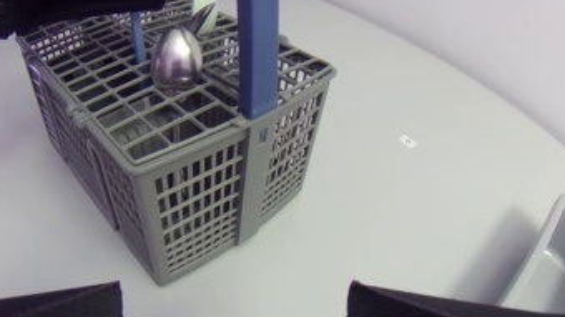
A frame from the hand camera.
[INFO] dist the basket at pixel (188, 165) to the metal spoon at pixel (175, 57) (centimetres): 6
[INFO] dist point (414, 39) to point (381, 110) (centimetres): 27
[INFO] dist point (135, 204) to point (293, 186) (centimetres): 13
